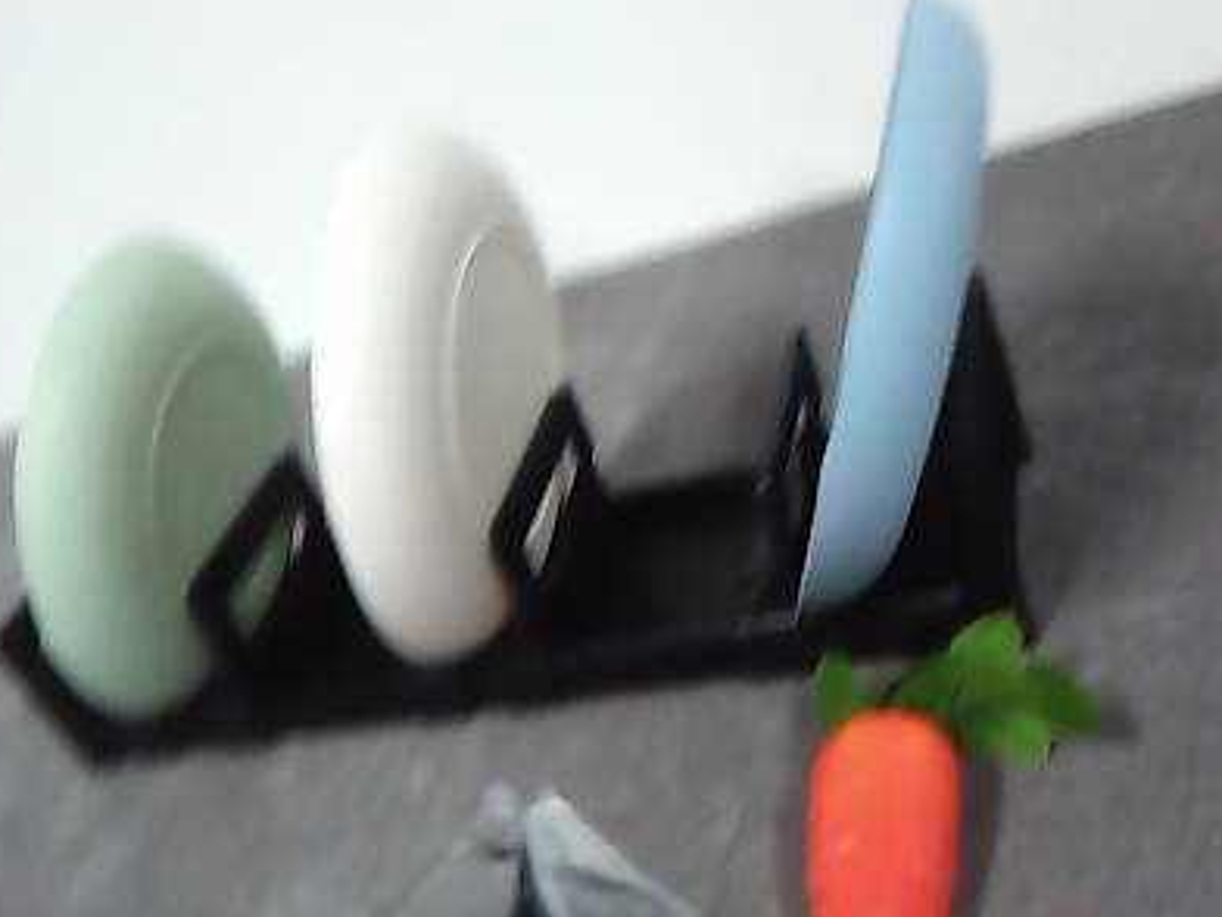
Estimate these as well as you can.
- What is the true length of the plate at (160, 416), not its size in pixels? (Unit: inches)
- 6.6 in.
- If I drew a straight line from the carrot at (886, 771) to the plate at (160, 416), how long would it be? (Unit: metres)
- 0.292 m.
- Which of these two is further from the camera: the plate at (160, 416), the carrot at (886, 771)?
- The plate.
